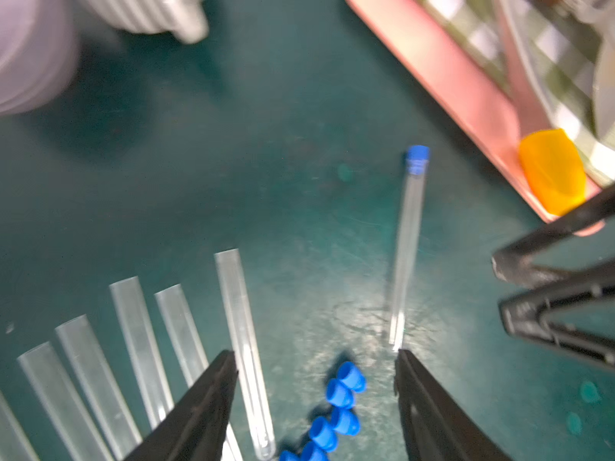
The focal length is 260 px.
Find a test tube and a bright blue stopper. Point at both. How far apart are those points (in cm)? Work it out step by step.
Test tube: pixel (417, 156), depth: about 21.4 cm
Bright blue stopper: pixel (343, 420), depth: about 19.4 cm
Difference in the image plane: about 20.1 cm
Depth difference = 21.4 - 19.4 = 2.0 cm
Total distance = sqrt(difference in the image plane^2 + depth difference^2) = sqrt(20.1^2 + 2.0^2) = 20.2 cm
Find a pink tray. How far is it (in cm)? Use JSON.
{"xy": [481, 109], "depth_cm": 22.1}
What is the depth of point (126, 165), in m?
0.199
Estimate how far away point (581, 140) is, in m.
0.218
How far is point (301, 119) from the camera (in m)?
0.213
